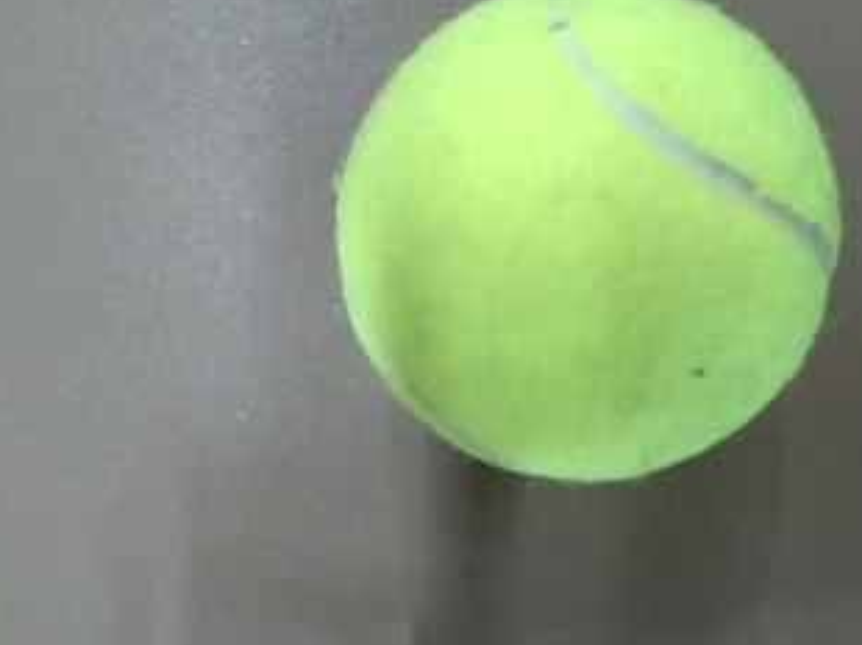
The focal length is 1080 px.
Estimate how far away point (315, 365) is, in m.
0.177
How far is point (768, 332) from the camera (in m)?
0.131
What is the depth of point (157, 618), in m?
0.182
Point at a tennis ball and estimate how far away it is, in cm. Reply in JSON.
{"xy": [590, 212], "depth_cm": 12.3}
